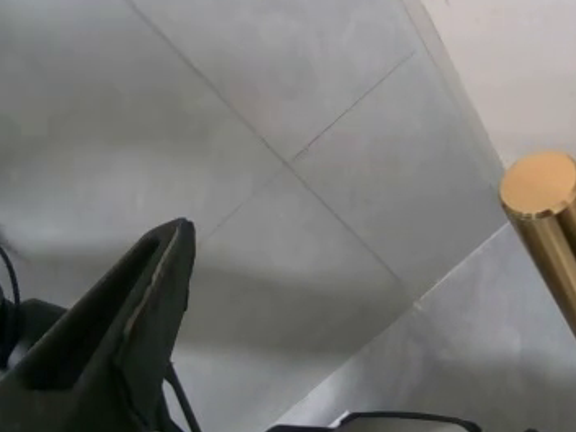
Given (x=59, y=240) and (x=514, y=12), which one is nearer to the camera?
(x=514, y=12)

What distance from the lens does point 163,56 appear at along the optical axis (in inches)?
22.10

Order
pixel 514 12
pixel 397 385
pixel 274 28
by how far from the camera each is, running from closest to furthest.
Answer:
pixel 514 12 < pixel 274 28 < pixel 397 385

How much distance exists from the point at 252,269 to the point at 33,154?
0.307 metres

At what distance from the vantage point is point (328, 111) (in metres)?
0.646

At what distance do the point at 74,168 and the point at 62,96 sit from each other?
8.2 centimetres

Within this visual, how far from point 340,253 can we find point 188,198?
9.63 inches

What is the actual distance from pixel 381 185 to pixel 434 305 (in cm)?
26.2

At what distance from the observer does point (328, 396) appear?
91.8 centimetres

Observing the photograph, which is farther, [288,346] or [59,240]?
[288,346]

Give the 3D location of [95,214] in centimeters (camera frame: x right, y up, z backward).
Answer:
(-21.9, 0.1, -64.9)

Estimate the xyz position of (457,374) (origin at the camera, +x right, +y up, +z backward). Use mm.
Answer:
(261, -243, -778)

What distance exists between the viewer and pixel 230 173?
2.171ft

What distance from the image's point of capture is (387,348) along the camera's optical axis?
0.885m

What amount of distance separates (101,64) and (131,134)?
0.261 ft

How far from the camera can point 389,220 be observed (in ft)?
2.556

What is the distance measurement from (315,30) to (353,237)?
0.309 metres

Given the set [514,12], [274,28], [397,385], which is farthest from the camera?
[397,385]

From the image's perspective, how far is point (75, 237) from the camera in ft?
2.164

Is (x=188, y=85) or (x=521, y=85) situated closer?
(x=521, y=85)

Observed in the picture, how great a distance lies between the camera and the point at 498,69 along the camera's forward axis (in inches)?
18.70

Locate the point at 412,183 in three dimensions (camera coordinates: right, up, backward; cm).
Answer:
(17.9, 4.7, -74.9)

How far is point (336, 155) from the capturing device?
2.254 ft
